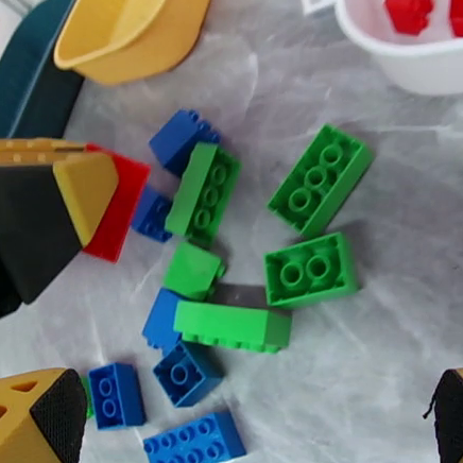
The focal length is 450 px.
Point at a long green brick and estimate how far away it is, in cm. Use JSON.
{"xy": [337, 159], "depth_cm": 26.0}
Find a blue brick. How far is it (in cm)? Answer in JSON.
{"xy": [207, 442], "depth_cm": 23.0}
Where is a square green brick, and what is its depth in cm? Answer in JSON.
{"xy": [307, 273], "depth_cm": 24.4}
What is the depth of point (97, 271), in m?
0.359
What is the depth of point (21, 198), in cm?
14.6
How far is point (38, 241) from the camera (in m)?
0.153
